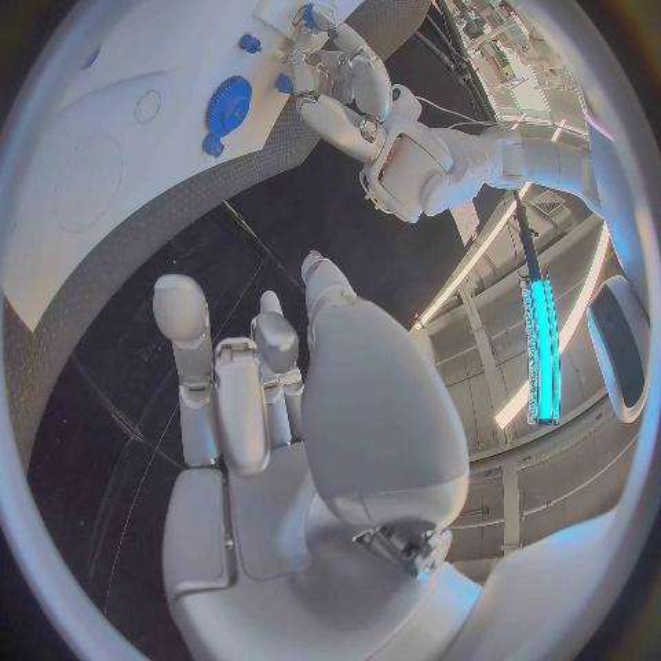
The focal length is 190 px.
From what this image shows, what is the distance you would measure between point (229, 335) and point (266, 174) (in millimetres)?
505

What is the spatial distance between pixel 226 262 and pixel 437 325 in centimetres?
338.4

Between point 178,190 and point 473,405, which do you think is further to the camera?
point 473,405

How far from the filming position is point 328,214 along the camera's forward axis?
0.899m

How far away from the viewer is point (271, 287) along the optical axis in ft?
2.799

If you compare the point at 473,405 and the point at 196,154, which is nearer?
the point at 196,154

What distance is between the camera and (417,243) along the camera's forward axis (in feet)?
3.287

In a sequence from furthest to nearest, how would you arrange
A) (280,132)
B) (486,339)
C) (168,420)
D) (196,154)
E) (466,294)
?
(466,294) → (486,339) → (168,420) → (280,132) → (196,154)

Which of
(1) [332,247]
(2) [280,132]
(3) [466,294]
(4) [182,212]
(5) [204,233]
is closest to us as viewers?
(4) [182,212]

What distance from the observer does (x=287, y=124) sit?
0.289 meters

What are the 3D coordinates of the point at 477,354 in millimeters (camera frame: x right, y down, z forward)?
(2177, 283, 2116)

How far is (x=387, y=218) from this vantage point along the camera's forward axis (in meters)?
0.920

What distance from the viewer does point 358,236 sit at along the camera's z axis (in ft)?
3.160

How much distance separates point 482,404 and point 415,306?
1926 mm

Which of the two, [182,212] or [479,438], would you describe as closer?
[182,212]

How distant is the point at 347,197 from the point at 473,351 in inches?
100.87

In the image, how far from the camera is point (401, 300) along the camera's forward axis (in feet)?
3.793

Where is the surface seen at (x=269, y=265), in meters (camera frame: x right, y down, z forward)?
(-0.280, -0.262, 0.890)

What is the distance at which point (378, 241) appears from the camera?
3.231 feet

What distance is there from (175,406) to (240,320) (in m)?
0.387

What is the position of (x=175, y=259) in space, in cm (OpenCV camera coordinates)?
(-57.2, -21.6, 55.5)

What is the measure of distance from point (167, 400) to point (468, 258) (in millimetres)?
3040

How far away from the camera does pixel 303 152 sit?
0.523 metres
